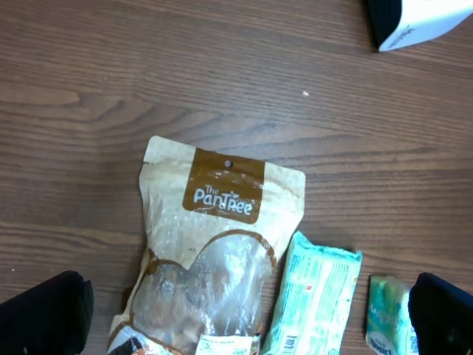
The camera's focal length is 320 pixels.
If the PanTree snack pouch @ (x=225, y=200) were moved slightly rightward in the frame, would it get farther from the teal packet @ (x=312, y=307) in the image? no
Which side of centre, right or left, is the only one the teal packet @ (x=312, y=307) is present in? right
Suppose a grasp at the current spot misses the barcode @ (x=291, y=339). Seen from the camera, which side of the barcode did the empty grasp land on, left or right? left
